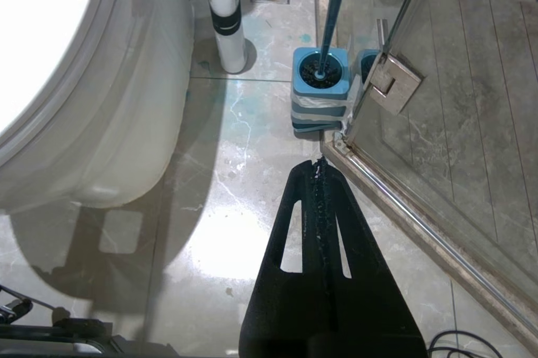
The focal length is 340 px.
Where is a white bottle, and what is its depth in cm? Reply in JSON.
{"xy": [223, 19], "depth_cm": 62.4}
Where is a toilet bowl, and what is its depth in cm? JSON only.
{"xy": [66, 69], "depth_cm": 23.8}
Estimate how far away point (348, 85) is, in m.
0.568
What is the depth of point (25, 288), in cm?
63.7
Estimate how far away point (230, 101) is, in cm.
75.9
